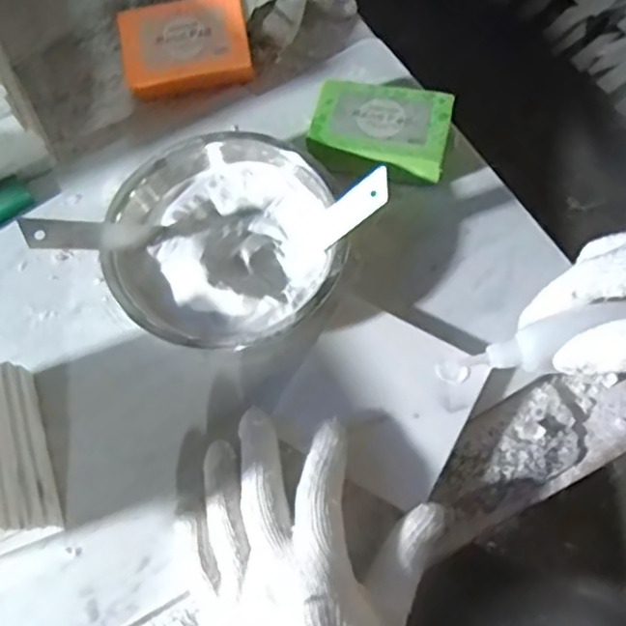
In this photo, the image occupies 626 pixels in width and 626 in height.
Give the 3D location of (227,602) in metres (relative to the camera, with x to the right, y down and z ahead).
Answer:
(-0.044, 0.150, 0.325)

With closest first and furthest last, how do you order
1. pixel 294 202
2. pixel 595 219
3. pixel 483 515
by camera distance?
1. pixel 483 515
2. pixel 294 202
3. pixel 595 219

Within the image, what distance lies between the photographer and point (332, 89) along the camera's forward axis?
436mm

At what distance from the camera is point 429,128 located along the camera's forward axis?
1.391 ft

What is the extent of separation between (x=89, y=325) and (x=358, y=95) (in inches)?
9.41

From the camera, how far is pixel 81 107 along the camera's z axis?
49.5 cm

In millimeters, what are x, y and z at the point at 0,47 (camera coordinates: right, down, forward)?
(-259, -220, 521)

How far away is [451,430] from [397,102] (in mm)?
225

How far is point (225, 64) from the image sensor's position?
1.529 feet

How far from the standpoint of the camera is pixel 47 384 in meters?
0.40

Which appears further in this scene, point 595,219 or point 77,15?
point 595,219

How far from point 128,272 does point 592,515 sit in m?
1.01

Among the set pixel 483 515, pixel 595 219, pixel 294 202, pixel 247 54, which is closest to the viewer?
pixel 483 515

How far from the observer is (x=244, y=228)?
0.41 meters

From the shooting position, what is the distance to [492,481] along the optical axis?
1.208 feet

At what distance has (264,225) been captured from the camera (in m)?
0.42

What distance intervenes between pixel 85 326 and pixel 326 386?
16.4 centimetres

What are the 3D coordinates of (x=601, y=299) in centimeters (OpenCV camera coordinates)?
(15.7, -0.7, 34.2)

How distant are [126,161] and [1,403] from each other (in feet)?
0.66

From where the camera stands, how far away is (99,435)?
1.263 feet

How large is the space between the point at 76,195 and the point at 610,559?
104.8 cm

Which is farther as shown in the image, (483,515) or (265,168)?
(265,168)

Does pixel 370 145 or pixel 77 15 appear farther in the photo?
pixel 77 15
